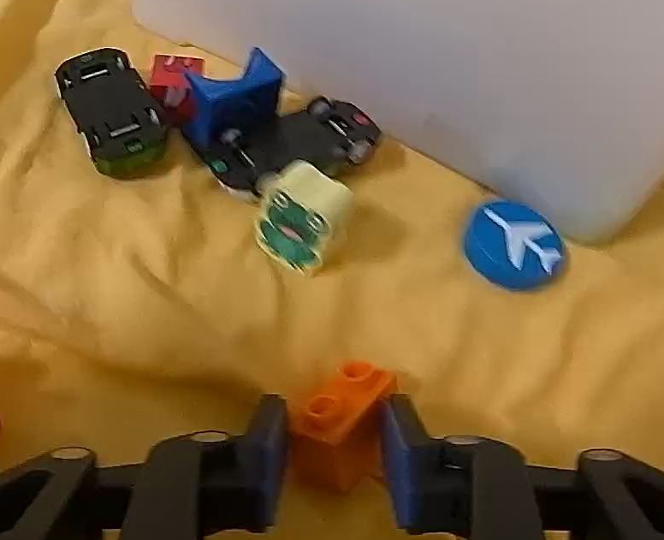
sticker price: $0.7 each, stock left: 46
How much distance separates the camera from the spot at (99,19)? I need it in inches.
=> 10.1
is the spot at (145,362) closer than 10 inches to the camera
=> Yep.
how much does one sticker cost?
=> $0.7
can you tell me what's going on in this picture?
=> a gripper is closing around an orange toy brick on a yellow cloth, with toy cars, small blocks and a round blue piece with a white plane on it lying near a whitish container.
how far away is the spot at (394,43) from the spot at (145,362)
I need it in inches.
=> 5.5
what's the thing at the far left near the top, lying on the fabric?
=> an upside-down toy car
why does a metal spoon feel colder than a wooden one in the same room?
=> metal conducts heat away from your hand faster than wood does.
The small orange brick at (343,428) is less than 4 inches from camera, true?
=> Nope.
